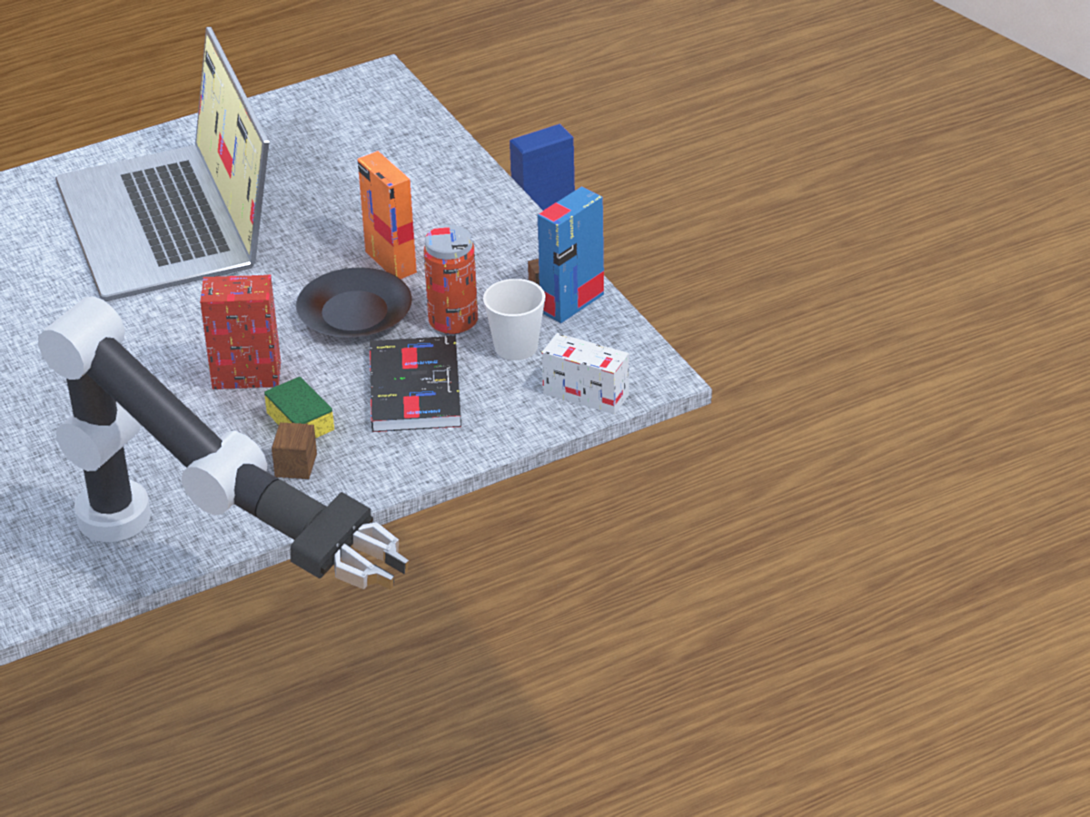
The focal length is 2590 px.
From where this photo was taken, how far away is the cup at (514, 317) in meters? 3.65 meters
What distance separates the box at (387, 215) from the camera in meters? 3.80 meters
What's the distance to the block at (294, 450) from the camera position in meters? 3.49 meters
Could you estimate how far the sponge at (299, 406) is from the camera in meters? 3.58 meters
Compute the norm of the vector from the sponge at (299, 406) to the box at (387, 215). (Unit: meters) 0.37 meters
